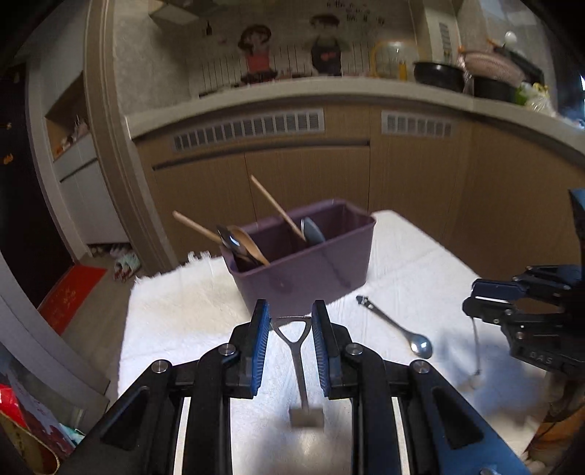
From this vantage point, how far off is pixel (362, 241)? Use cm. 27 centimetres
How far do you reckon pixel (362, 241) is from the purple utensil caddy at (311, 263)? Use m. 0.07 metres
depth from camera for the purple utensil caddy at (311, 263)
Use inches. 10 inches
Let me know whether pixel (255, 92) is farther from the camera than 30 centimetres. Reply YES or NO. YES
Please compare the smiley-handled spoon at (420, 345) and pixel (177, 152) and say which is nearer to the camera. the smiley-handled spoon at (420, 345)
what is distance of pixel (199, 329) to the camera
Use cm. 28 centimetres
